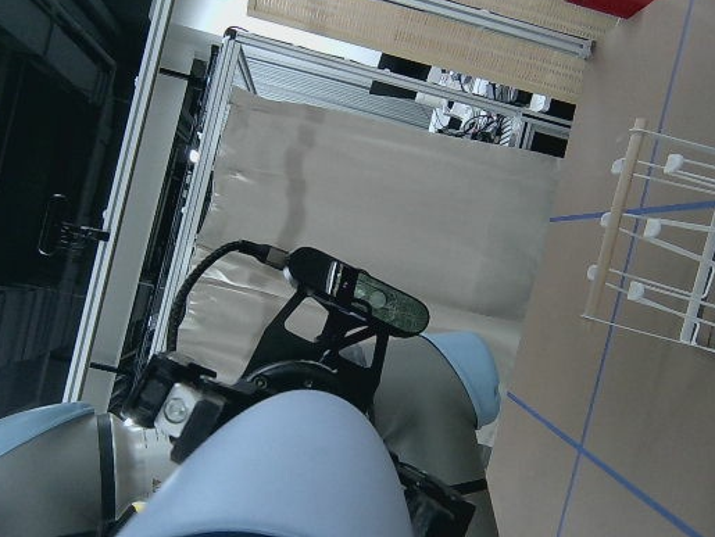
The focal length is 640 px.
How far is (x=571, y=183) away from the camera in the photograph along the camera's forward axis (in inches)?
53.41

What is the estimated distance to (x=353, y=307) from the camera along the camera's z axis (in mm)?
365

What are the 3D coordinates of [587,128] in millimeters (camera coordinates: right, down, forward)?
(480, -293, 1332)

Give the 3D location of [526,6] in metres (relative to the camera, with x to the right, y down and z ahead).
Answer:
(0.477, -0.739, 1.800)

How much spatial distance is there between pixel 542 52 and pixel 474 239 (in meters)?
0.58

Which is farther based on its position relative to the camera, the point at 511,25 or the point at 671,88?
the point at 511,25

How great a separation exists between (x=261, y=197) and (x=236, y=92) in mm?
327

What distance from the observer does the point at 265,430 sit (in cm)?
14.5

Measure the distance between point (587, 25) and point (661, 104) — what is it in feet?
2.84

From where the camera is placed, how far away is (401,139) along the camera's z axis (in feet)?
6.48

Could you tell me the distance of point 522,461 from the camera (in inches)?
49.87

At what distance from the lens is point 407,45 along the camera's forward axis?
1872mm

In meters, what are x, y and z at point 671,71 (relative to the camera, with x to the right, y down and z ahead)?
(0.510, -0.321, 1.036)

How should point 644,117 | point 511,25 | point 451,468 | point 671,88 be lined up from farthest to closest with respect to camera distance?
point 511,25, point 644,117, point 671,88, point 451,468

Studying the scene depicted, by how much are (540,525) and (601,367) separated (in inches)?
12.41

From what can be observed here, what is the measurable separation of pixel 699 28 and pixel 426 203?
105.7 centimetres

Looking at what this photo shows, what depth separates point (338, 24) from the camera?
1857mm

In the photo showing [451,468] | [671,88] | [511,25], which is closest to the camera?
[451,468]

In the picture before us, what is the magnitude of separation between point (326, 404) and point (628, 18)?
4.383 ft

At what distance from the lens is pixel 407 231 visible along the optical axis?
1978 millimetres

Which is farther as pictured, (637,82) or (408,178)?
(408,178)

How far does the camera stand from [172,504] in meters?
0.12

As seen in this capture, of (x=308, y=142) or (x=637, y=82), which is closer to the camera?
(x=637, y=82)
